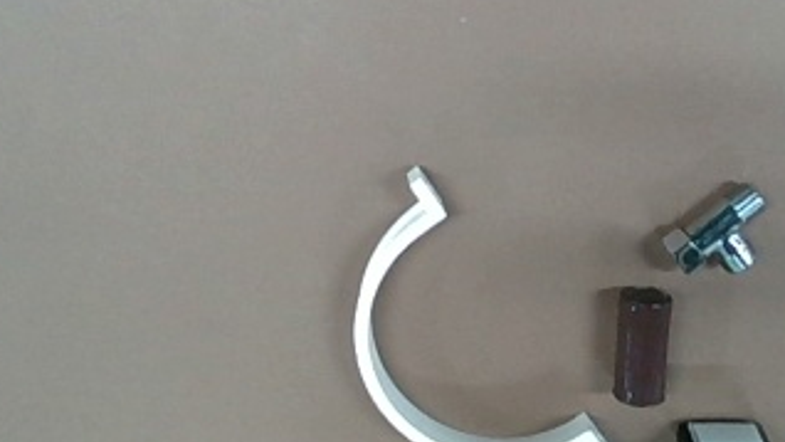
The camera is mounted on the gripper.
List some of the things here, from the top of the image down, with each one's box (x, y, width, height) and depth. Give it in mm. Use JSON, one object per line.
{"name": "metal pipe fitting", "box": [662, 185, 103, 89], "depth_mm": 526}
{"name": "dark brown cylinder", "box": [612, 286, 62, 121], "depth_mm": 528}

